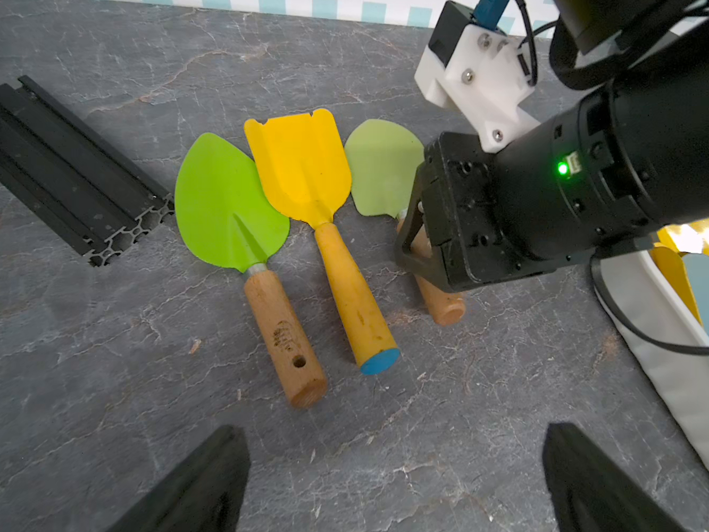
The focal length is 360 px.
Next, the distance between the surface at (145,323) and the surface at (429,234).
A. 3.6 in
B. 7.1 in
B.

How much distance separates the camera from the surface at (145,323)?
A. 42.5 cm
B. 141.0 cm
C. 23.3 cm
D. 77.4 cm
C.

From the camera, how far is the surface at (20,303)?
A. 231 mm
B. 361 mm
A.

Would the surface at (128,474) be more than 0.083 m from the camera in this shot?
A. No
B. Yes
B.

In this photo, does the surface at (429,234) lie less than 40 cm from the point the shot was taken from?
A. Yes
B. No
A.

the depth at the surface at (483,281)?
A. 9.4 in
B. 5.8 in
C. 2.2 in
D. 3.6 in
B.

